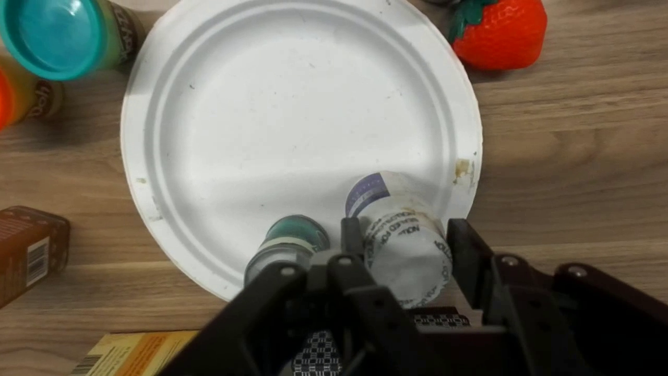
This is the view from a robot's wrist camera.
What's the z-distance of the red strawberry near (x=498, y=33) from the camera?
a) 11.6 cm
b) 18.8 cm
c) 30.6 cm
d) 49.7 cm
b) 18.8 cm
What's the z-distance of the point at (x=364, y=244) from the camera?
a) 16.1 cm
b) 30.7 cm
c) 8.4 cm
a) 16.1 cm
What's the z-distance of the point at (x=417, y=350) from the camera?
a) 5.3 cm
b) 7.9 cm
b) 7.9 cm
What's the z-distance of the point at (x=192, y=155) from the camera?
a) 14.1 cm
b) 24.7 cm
b) 24.7 cm
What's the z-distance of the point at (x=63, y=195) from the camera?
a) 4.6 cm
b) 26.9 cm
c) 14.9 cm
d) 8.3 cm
b) 26.9 cm
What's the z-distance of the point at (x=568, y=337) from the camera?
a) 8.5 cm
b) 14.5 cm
a) 8.5 cm
